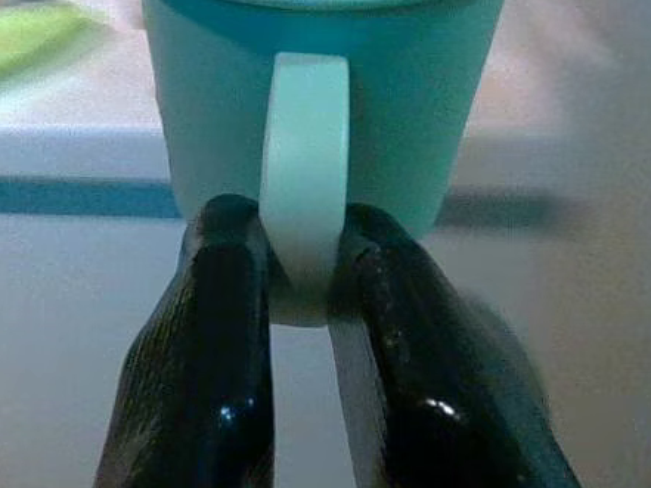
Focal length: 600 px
At what distance from the camera does the handle at column 301, row 204 appear?
83 mm
What's the grasp width for the handle at column 301, row 204?
12 mm
Looking at this picture, how long is the handle at column 301, row 204?
37 mm
